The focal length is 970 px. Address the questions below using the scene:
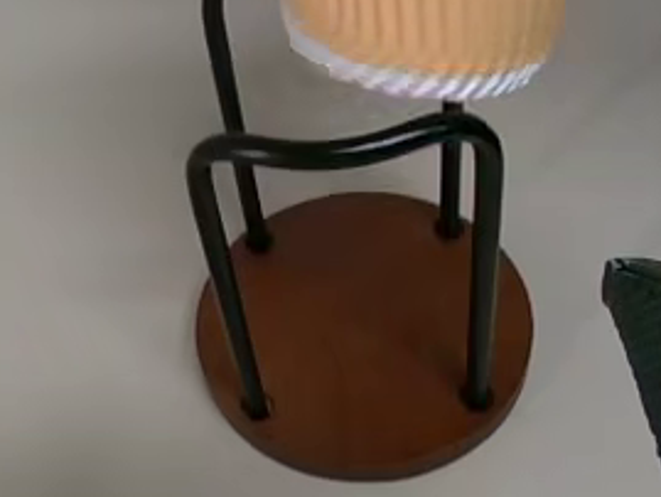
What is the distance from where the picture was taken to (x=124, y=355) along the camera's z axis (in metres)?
0.29

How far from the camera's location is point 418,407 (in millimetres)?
267

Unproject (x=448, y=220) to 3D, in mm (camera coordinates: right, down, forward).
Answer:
(34, -9, 295)

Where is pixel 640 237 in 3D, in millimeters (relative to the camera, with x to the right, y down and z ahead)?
(95, -4, 320)

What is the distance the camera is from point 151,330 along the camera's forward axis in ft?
0.96

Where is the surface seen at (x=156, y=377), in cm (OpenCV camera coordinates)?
(-5.1, 3.8, 28.4)

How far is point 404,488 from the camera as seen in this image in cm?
26.8

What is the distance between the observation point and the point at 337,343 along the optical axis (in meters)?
0.28

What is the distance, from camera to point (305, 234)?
0.30m

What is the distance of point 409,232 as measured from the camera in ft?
0.99

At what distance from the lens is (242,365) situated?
0.25 m

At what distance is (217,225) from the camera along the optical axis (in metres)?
0.22

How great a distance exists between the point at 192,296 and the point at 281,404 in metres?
0.05
